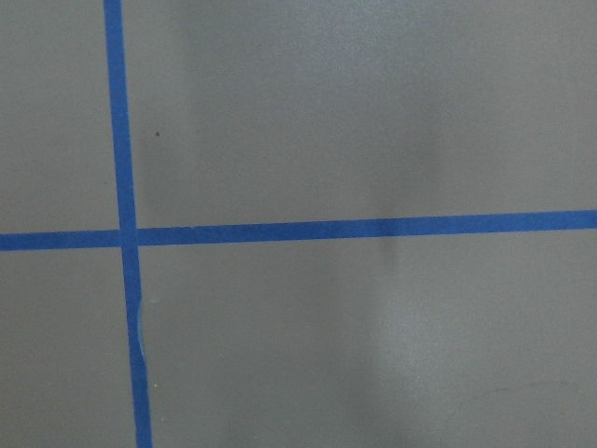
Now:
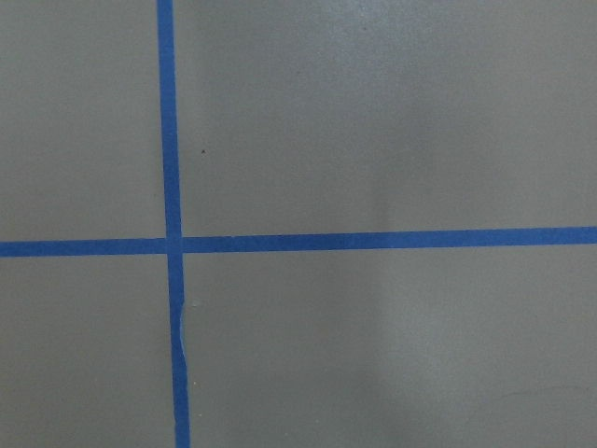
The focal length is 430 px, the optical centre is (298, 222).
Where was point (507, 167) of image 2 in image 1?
[489, 147]
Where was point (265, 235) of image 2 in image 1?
[228, 225]
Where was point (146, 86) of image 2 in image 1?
[93, 61]
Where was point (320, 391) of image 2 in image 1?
[290, 391]
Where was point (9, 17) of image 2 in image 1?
out of view
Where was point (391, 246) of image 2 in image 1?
[364, 235]
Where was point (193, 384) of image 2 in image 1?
[154, 386]
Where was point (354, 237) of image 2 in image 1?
[324, 226]
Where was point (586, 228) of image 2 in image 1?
[573, 212]
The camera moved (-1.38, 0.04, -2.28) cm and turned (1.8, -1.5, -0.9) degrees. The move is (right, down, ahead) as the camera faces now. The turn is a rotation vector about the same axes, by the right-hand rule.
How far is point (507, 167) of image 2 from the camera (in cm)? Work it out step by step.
In image 1: (489, 147)
Lens distortion: small
With the camera's turn undone = (489, 147) rotated by (-1.8, 1.5, 0.9) degrees = (503, 163)
Parallax in x = 503 − 507 = -4 px, too small to triangulate
Estimated depth ≈ 26.2 cm
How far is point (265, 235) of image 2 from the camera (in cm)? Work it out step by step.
In image 1: (228, 225)
Lens distortion: small
With the camera's turn undone = (228, 225) rotated by (-1.8, 1.5, 0.9) degrees = (239, 237)
Parallax in x = 239 − 265 = -26 px
Pixels from centre = 239 − 298 = -59 px
Depth = (focal length × move right − pixels from centre × move ahead) / parallax = (430 × (-1.38) − (-59) × (-2.28)) / (-26) = (-593.4 − 134.52) / (-26) = -727.92 / (-26) = 28.0 cm
